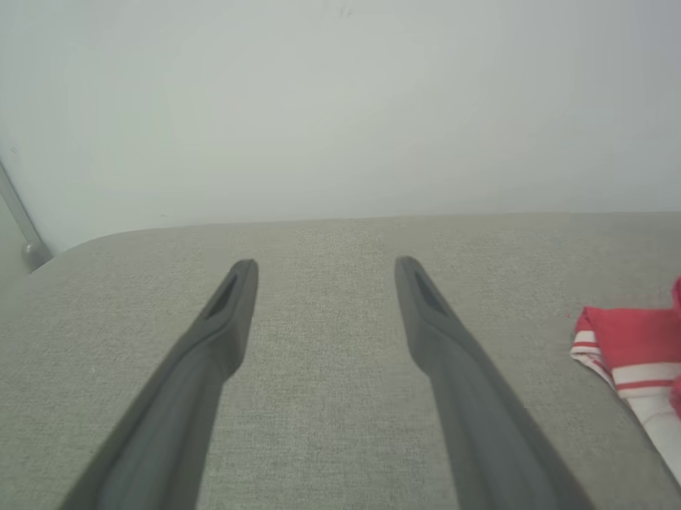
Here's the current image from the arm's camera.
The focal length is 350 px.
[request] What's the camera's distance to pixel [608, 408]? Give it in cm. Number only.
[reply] 21.0
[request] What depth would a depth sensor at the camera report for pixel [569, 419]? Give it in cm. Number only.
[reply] 20.6
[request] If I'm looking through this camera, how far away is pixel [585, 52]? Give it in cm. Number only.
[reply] 50.5
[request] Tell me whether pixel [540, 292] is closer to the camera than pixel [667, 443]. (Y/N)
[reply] N
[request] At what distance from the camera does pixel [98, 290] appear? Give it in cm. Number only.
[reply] 35.0
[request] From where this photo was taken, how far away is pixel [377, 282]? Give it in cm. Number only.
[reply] 32.7
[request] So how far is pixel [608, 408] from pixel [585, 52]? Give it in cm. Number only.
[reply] 54.6
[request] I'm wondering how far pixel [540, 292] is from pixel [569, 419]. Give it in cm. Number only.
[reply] 12.2
